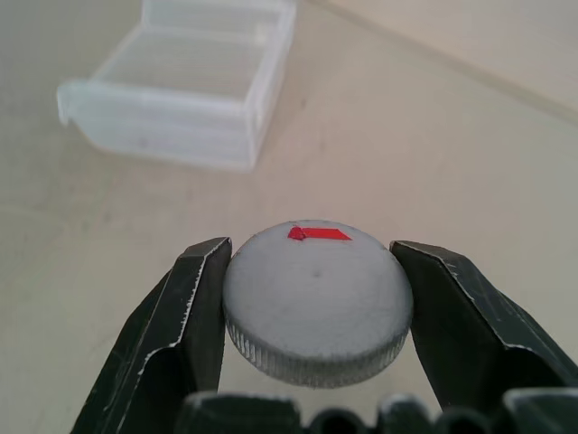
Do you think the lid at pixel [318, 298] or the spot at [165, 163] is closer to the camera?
The lid at pixel [318, 298]
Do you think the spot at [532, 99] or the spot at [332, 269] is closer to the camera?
The spot at [332, 269]
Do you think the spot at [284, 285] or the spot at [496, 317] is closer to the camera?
The spot at [496, 317]
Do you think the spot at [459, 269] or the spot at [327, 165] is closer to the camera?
The spot at [459, 269]
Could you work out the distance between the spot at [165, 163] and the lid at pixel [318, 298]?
144 millimetres
